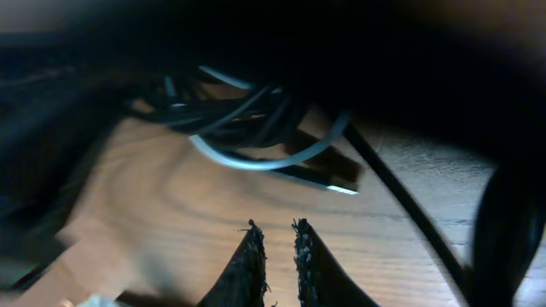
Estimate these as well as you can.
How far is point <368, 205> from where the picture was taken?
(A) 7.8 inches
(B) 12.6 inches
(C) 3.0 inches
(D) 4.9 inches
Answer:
(D) 4.9 inches
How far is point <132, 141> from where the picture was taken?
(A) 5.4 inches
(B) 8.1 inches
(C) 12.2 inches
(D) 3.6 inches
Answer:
(B) 8.1 inches
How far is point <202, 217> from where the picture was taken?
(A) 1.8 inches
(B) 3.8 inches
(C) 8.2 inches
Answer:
(C) 8.2 inches
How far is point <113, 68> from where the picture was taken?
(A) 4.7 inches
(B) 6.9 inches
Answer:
(A) 4.7 inches
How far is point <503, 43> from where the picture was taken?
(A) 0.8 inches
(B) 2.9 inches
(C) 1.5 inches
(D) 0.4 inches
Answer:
(B) 2.9 inches
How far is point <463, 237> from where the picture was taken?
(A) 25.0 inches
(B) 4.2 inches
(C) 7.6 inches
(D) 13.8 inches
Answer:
(B) 4.2 inches
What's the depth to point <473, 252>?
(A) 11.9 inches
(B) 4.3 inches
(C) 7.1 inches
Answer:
(B) 4.3 inches
